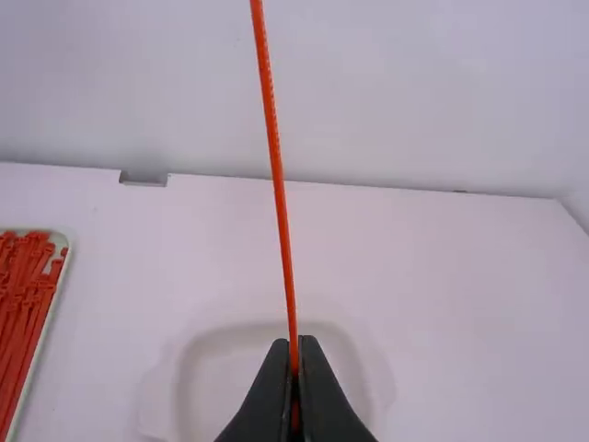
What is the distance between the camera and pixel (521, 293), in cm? Around 53.4cm.
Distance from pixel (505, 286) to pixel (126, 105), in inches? Around 23.6in.
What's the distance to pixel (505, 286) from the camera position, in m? Around 0.536m.
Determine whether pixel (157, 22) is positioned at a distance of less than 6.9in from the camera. No.
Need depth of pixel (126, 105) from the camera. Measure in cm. Around 47.9cm.
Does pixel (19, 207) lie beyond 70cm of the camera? No.
